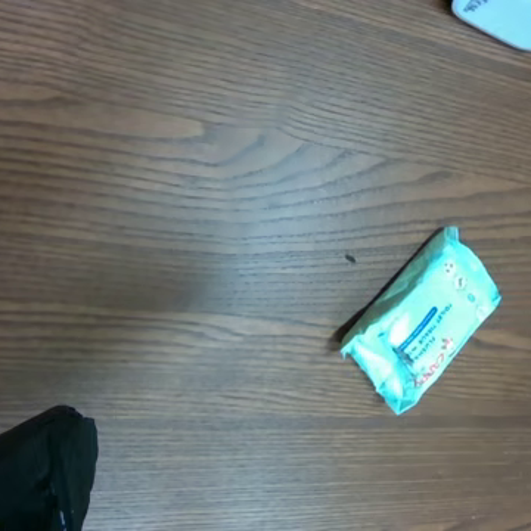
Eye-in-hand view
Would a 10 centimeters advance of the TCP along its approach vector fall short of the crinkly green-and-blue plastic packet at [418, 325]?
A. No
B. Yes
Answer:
B. Yes
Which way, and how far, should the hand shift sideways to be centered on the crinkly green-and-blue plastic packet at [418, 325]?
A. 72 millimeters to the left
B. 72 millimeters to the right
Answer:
B. 72 millimeters to the right
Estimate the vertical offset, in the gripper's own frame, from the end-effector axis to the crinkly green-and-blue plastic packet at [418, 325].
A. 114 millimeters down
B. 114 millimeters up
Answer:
A. 114 millimeters down
